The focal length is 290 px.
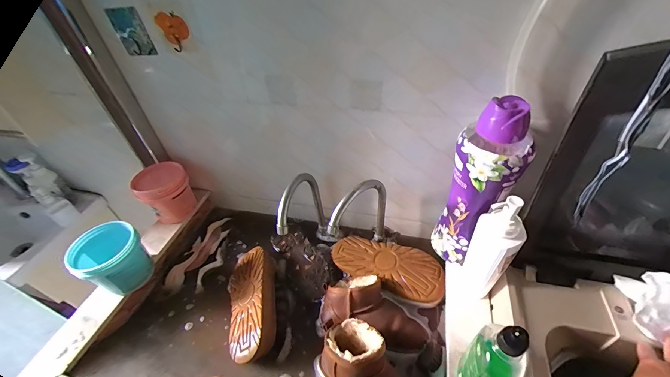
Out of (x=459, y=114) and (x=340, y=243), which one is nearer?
(x=459, y=114)

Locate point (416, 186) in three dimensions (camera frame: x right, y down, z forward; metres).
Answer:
(0.181, -0.005, 0.654)

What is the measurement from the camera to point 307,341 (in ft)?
2.006

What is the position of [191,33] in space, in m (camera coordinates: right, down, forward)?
(-0.269, -0.289, 0.549)

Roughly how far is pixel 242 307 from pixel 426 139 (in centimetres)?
51.7

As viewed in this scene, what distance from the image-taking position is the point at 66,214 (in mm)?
926

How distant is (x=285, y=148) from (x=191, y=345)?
58.1cm

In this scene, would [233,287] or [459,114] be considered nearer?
[459,114]

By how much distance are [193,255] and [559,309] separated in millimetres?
792

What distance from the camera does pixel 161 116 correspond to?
82.1 centimetres

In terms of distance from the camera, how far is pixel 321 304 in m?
0.656

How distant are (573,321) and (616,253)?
186 mm

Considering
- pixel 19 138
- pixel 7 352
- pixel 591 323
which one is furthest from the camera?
pixel 19 138

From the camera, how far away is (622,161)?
38.7 cm

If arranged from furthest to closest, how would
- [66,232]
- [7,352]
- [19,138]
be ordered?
[66,232] → [19,138] → [7,352]

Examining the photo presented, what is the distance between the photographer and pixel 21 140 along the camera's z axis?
776 mm

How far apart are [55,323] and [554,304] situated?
0.978 metres

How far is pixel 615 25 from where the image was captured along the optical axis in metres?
0.383

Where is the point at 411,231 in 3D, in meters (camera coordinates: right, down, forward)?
(0.197, 0.111, 0.758)

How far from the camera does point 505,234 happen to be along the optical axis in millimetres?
447

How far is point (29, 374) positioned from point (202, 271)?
332mm

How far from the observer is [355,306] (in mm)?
600
